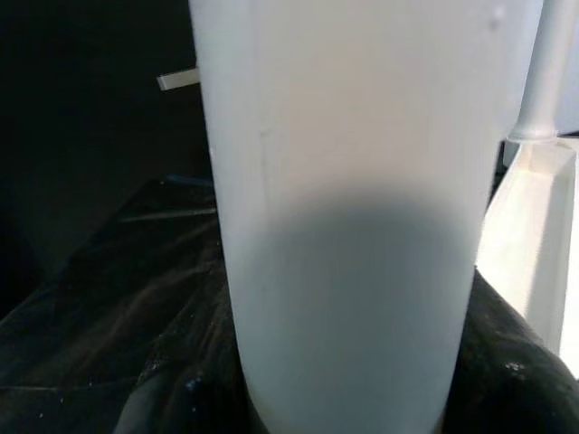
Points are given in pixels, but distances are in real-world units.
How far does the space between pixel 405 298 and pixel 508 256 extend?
25.6 cm

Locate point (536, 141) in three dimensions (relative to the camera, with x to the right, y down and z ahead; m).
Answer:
(0.263, -0.081, 0.394)

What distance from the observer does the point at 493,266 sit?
261 millimetres

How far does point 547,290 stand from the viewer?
226mm

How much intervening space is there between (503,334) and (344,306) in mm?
29

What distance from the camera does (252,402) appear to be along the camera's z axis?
6.2cm

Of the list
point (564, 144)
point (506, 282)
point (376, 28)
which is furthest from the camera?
point (564, 144)

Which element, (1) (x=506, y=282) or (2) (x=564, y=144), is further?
(2) (x=564, y=144)

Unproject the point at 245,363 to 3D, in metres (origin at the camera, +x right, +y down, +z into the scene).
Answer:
(-0.008, 0.024, 0.061)

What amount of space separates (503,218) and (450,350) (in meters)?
0.298

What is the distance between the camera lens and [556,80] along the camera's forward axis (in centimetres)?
37.8

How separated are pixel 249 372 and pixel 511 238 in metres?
0.287

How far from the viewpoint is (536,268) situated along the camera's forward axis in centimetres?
24.7

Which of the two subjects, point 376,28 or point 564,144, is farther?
point 564,144

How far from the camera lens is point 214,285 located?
0.074 metres

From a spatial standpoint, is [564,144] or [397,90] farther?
[564,144]

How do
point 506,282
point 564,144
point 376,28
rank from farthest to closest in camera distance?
1. point 564,144
2. point 506,282
3. point 376,28

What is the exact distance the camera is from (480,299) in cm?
6.5

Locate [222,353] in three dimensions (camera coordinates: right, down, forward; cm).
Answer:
(-1.1, 2.2, 5.9)

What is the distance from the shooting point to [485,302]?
2.54 inches

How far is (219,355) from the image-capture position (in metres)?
0.058

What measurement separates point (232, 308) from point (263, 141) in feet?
0.095
